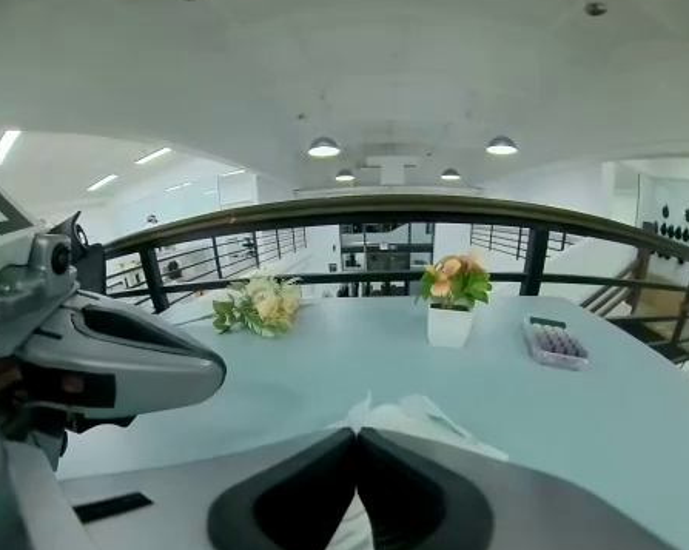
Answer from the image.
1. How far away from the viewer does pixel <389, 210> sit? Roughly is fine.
Approx. 63 cm
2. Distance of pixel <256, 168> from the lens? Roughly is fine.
Approx. 457 cm
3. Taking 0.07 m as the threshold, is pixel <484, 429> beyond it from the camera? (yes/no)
Yes
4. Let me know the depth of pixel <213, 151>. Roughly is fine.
Approx. 340 cm
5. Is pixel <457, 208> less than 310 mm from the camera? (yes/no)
No
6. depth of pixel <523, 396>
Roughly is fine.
Approx. 21 cm
